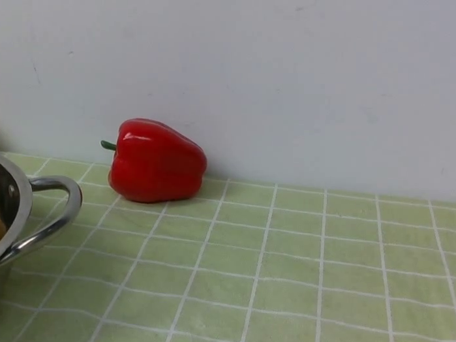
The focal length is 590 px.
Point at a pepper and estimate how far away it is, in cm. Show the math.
Position in the image: (158, 167)
Edges: (111, 164), (204, 153)
Apparent span = √((204 - 111)² + (164 - 153)²) = 94 px
Real span ≈ 8.8 cm
Depth = focal length · real span / apparent span = 590 · 8.8 / 94 = 55.2 cm
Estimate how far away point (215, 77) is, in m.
0.56
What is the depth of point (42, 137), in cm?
63.6
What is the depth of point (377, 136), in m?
0.56
